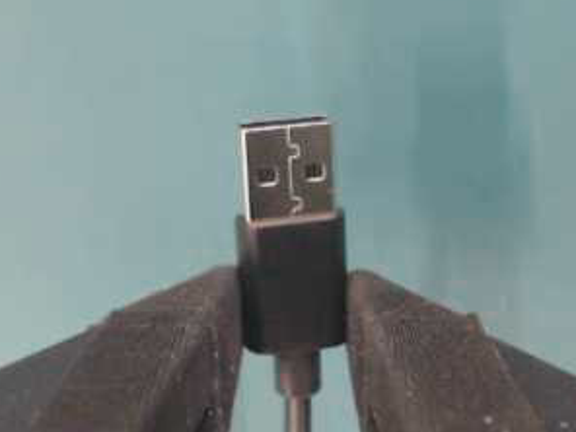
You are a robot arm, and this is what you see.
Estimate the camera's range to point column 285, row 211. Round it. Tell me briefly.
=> The distance between the lens and point column 285, row 211 is 6 in.
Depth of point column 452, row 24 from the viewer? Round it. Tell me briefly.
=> Measured from the camera, point column 452, row 24 is 8 in away.
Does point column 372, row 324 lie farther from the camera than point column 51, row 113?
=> No.
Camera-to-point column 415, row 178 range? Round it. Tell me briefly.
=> Point column 415, row 178 lies at roughly 8 in from the camera.
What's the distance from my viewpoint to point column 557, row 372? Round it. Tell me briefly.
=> In camera coordinates, point column 557, row 372 has a depth of 4 in.
